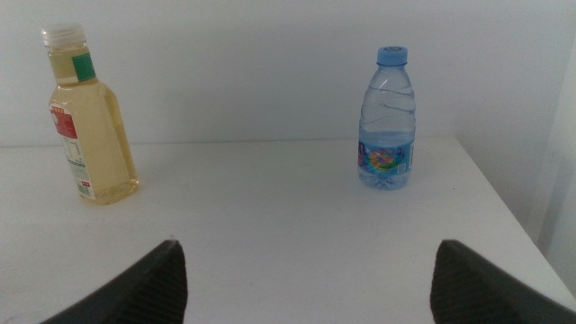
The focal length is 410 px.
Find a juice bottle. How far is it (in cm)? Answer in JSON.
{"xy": [88, 121], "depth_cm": 45.0}
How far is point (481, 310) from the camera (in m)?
0.092
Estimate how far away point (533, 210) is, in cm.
66.2
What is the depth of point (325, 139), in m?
0.653
